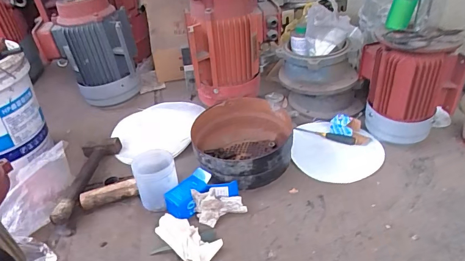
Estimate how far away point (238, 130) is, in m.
0.890
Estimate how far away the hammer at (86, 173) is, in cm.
94.7
